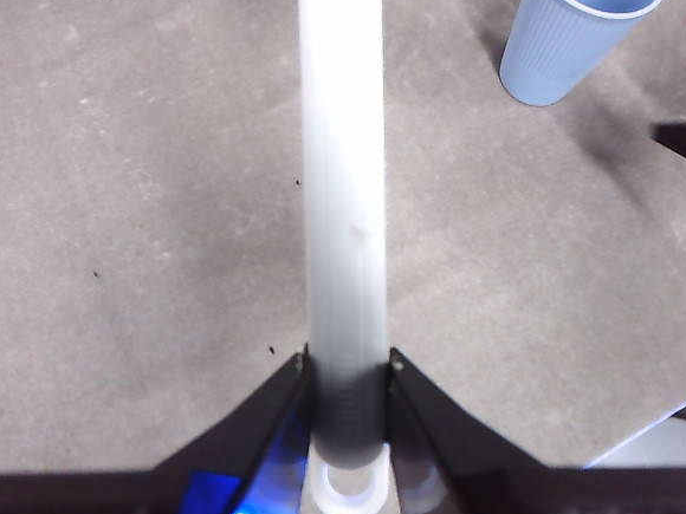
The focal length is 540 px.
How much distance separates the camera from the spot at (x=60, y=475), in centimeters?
The depth is 5.8 cm.
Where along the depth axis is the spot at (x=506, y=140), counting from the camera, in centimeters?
40.8 cm or so.
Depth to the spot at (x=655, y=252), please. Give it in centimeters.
About 38.4 cm.
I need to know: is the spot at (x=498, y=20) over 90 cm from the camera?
no
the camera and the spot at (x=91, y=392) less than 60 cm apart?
yes
